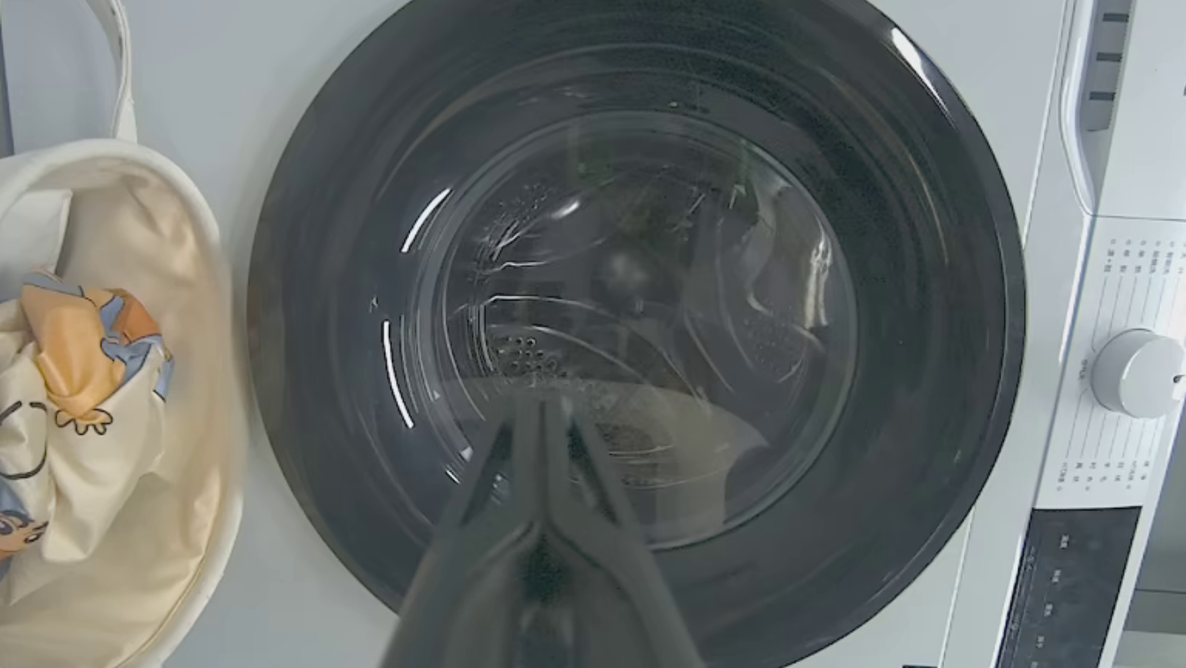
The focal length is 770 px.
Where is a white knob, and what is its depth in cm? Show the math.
Location: (1135, 374)
Edges: (1095, 357), (1179, 388)
Size in the image = √((1179 − 1095)² + (388 − 357)²) = 90 px
Actual size ≈ 5.3 cm
Distance from the camera = focal length × actual size / size in the image = 770 × 5.3 / 90 = 45.3 cm
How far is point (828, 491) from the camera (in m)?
0.505
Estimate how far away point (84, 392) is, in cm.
37.3
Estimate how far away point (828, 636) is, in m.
0.512
